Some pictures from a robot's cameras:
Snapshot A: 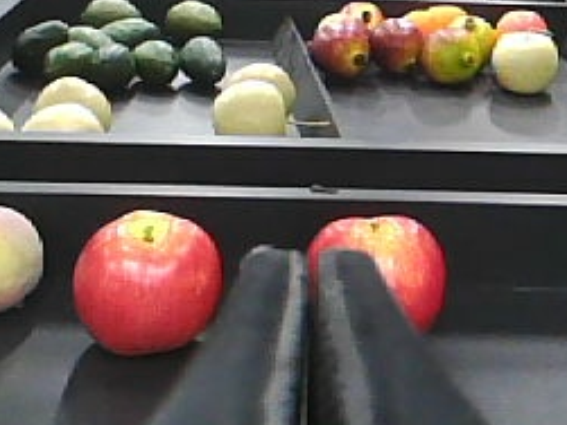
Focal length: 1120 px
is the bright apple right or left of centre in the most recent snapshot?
Left

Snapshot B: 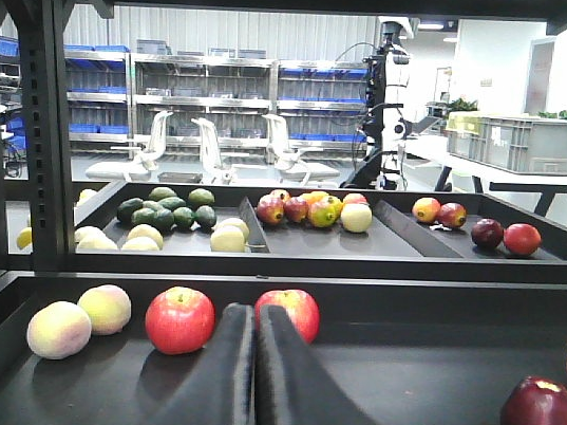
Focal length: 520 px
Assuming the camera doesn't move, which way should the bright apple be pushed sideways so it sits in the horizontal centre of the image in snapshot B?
Right

